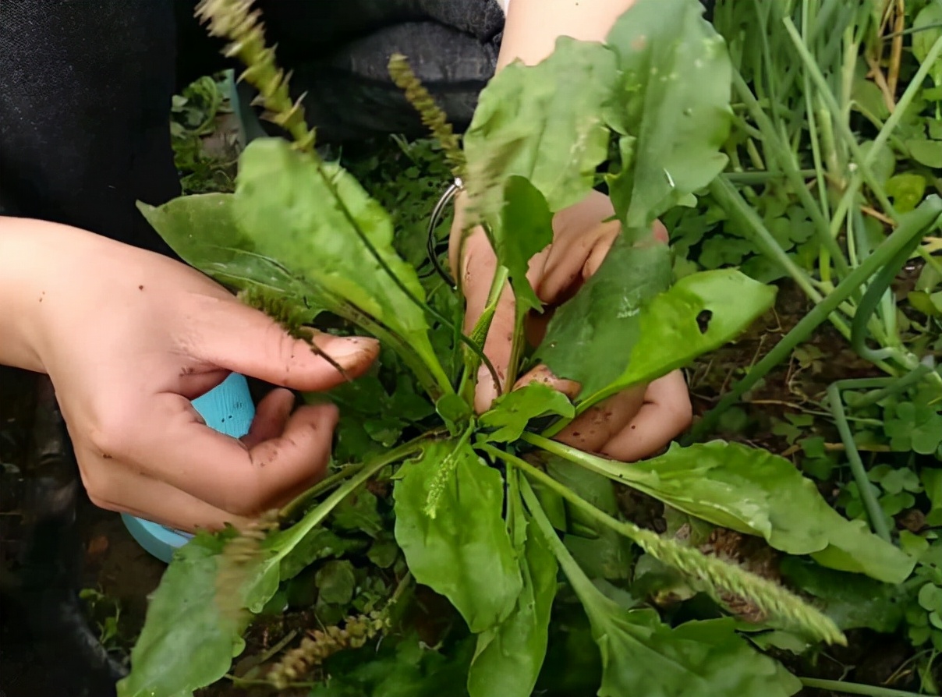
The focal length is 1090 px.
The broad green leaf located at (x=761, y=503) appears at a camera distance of 0.410 metres.
